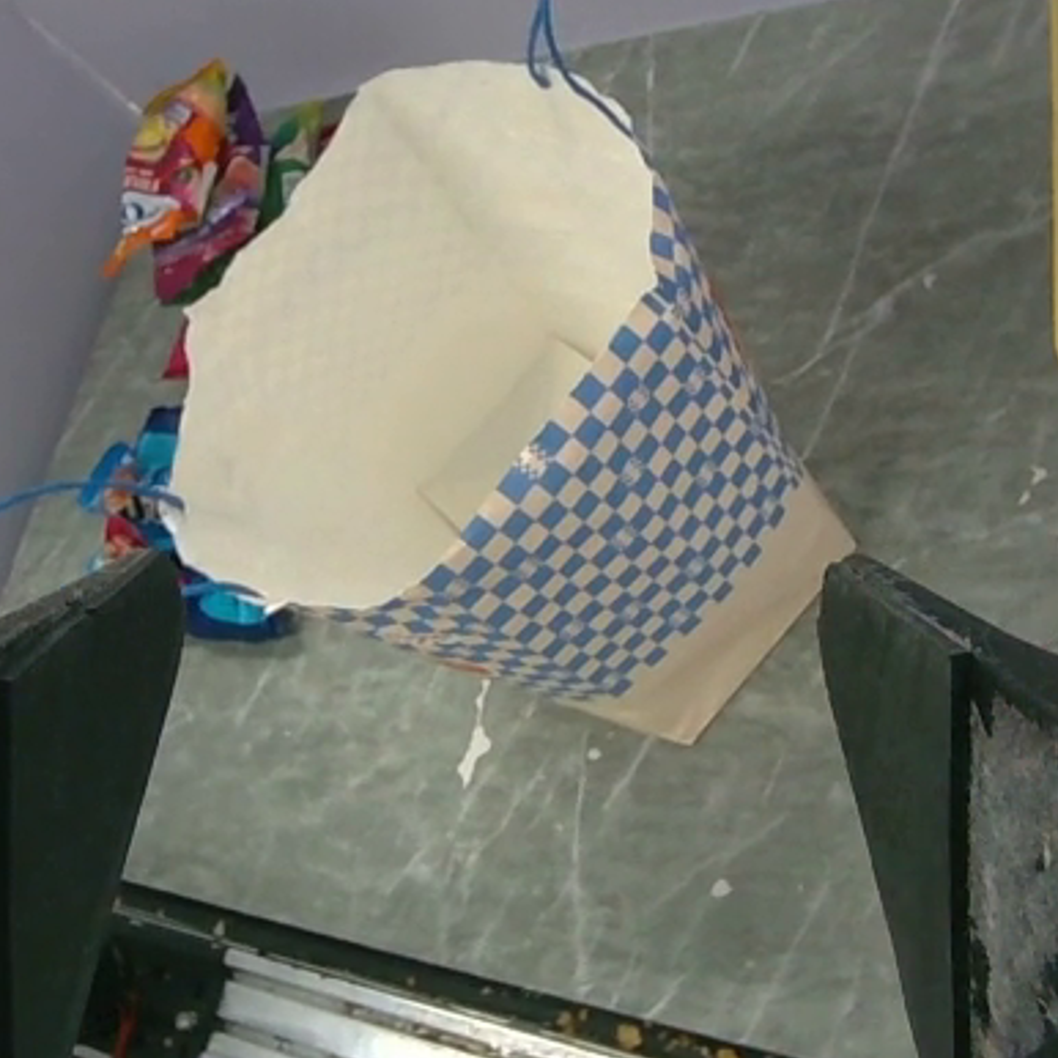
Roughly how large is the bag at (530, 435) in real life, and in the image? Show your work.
Physical size ≈ 35.5 cm
Opposite edges: (268, 230), (782, 633)
Apparent size = √((782 - 268)² + (633 - 230)²) = 653 px
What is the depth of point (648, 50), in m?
0.867
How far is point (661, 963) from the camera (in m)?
0.581
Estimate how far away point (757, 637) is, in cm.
60.1
